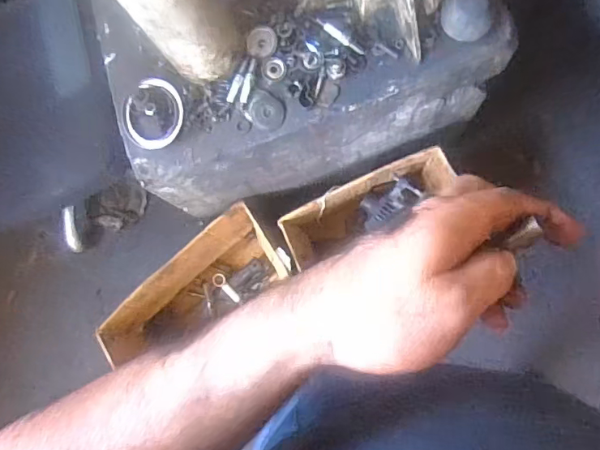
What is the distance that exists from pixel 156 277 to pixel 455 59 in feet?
2.472

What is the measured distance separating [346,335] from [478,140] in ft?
3.958

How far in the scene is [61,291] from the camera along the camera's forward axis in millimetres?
1617

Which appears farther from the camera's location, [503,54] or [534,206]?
[503,54]

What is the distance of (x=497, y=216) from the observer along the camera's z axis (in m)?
0.240

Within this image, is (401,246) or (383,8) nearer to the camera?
(401,246)

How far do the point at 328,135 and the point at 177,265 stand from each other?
49.8 cm

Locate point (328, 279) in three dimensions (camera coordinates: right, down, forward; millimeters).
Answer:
(12, 23, 224)

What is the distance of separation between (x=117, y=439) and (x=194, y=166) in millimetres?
585

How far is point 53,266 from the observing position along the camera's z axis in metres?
1.564

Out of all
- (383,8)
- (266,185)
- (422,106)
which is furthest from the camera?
(266,185)

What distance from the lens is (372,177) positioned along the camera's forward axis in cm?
108.3

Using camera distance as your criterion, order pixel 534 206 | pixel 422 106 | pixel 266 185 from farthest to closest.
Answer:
pixel 266 185, pixel 422 106, pixel 534 206

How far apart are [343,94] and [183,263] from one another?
584mm

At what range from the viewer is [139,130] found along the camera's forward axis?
0.782 meters

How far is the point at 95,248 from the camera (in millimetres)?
1506

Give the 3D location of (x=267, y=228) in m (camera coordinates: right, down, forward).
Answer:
(-0.070, 0.007, 1.142)

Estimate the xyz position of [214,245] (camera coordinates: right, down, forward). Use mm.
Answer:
(-189, 45, 1146)

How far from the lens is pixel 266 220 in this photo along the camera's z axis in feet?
3.720

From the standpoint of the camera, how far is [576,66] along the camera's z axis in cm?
127.2

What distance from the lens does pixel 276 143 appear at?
0.814 meters

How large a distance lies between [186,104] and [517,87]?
2.903 ft

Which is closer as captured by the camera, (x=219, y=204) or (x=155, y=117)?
(x=155, y=117)
